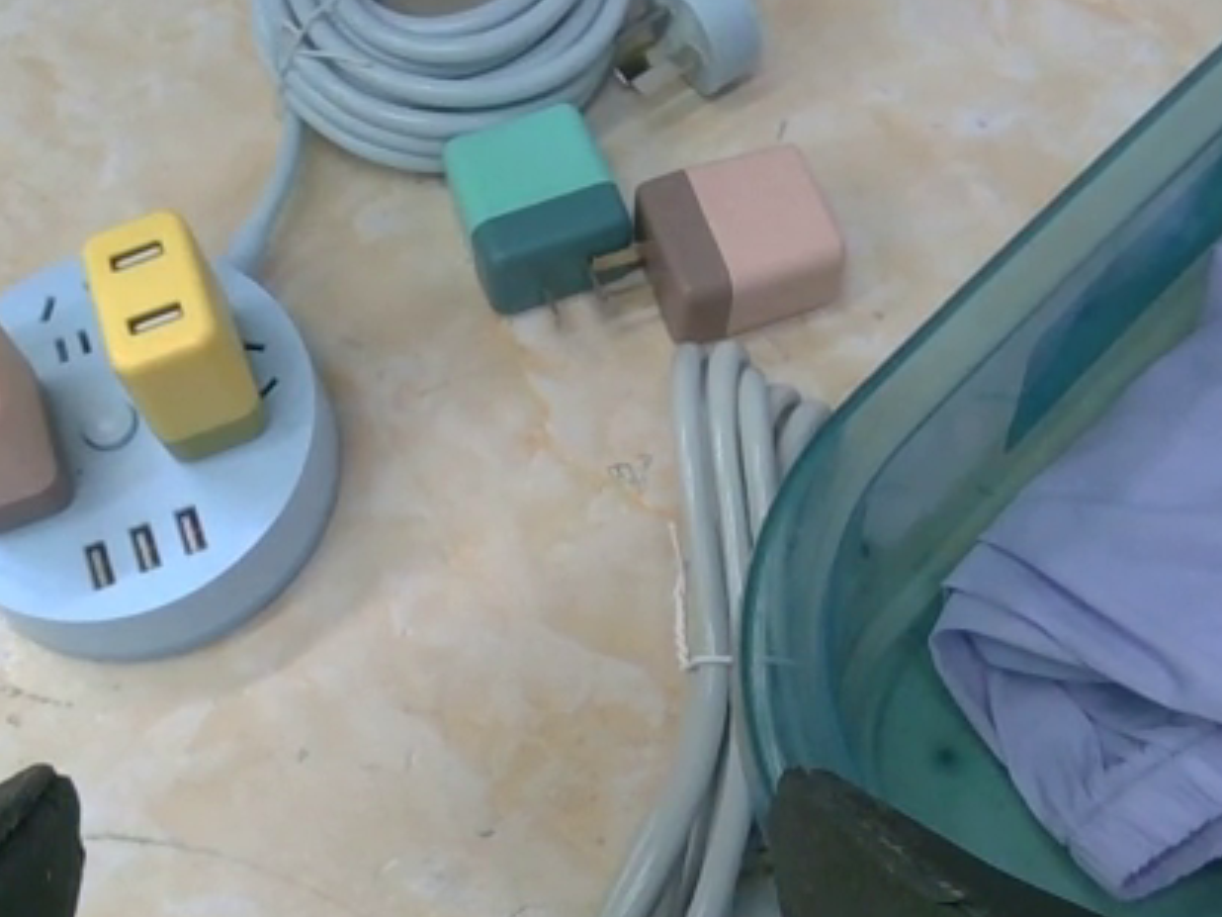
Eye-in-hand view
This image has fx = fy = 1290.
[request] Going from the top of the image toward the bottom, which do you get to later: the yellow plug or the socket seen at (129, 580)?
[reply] The socket.
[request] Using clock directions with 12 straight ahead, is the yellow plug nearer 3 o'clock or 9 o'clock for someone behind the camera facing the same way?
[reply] 9 o'clock.
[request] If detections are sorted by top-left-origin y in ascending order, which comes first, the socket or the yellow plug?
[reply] The yellow plug.
